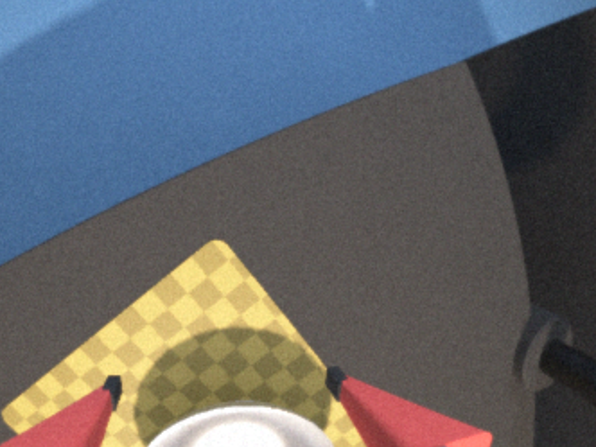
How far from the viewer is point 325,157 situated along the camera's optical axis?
1.027 feet

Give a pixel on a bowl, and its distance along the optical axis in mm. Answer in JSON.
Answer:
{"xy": [237, 446], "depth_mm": 315}

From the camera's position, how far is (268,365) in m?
0.317

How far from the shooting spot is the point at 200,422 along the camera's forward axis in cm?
29.8

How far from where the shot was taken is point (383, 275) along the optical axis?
335 millimetres

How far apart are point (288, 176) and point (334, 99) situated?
682 mm

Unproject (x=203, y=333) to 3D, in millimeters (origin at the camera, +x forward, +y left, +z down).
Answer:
(301, 74, 88)

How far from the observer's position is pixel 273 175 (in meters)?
0.304

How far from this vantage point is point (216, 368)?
30.7cm

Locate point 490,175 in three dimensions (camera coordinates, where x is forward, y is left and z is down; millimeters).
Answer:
(356, -191, -48)

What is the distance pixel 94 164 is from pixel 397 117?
2.384 ft

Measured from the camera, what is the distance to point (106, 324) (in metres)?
0.282

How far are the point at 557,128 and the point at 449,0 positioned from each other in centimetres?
77.3

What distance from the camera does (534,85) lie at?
437 mm
